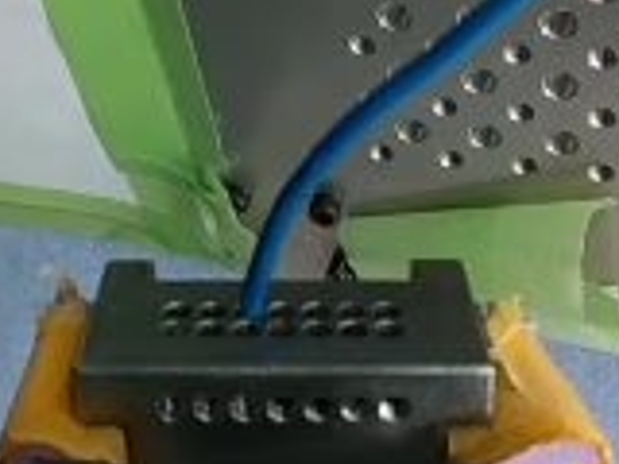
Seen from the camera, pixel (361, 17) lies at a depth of 29.6 centimeters.
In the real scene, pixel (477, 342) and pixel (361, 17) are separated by 19.1 centimeters, point to point.
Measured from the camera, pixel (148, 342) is 11.7 centimeters away.
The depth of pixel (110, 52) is 33.4 centimeters.
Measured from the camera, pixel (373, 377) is 11.3 centimeters away.
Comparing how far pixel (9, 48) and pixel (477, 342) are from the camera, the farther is pixel (9, 48).
